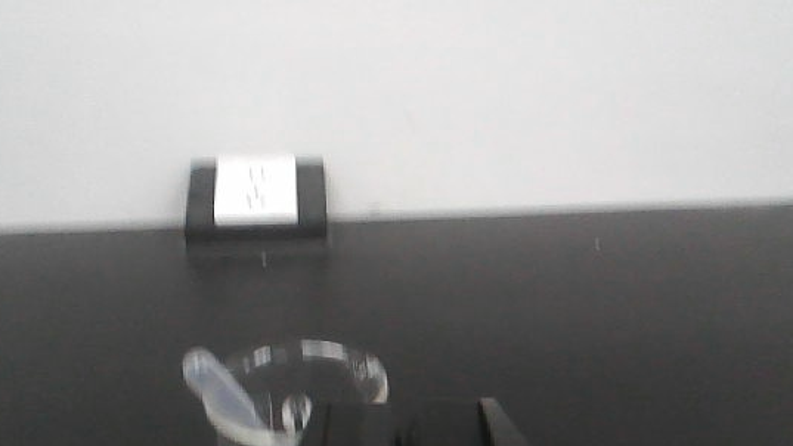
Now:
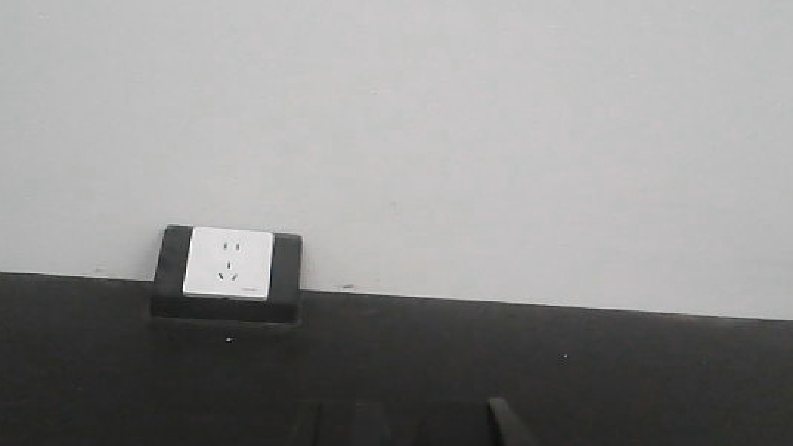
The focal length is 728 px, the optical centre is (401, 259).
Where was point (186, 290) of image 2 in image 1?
[218, 220]
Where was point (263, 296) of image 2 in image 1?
[292, 219]
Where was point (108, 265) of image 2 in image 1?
[141, 210]
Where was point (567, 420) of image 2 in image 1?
[603, 288]
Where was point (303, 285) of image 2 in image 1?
[330, 207]
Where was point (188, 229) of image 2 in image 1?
[212, 165]
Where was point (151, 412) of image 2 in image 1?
[196, 315]
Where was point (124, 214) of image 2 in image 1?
[150, 158]
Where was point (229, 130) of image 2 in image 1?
[240, 61]
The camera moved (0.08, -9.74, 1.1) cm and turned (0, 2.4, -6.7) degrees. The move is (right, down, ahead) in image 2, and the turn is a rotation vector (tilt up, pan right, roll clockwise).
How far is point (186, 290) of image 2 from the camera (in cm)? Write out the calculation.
Same point in image 1: (218, 220)
Lens distortion: small
With the camera's turn undone = (218, 220) rotated by (0, -2.4, 6.7) degrees = (191, 196)
Parallax in y = 196 - 290 = -94 px
Pixels from centre = 196 - 259 = -63 px
Depth = (focal length * move down - pixels from centre * move ahead) / parallax = (728 * (-9.74) - (-63) * 1.1) / (-94) = (-7090.72 - (-69.3)) / (-94) = -7021.42 / (-94) = 74.7 cm
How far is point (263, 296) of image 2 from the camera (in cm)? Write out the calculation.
Same point in image 1: (292, 219)
Lens distortion: small
With the camera's turn undone = (292, 219) rotated by (0, -2.4, 6.7) degrees = (266, 204)
Parallax in y = 204 - 296 = -92 px
Pixels from centre = 204 - 259 = -55 px
Depth = (focal length * move down - pixels from centre * move ahead) / parallax = (728 * (-9.74) - (-55) * 1.1) / (-92) = (-7090.72 - (-60.5)) / (-92) = -7030.22 / (-92) = 76.4 cm
